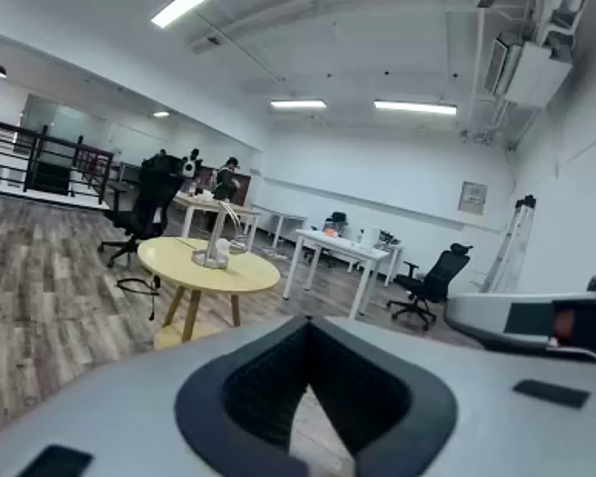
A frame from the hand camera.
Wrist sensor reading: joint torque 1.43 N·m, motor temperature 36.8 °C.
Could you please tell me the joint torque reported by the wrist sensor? The reported joint torque is 1.43 N·m.
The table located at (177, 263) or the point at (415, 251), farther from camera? point at (415, 251)
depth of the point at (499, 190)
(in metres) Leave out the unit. 3.31
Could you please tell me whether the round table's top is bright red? No, the round table's top is not bright red; it is pale yellow.
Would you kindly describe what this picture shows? The picture shows a spacious white-walled office with a wood-look floor, a round yellow table, white desks, black office chairs and a person in the background, with part of a gripper in the foreground.
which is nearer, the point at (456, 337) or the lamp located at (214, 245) lamp located at (214, 245)
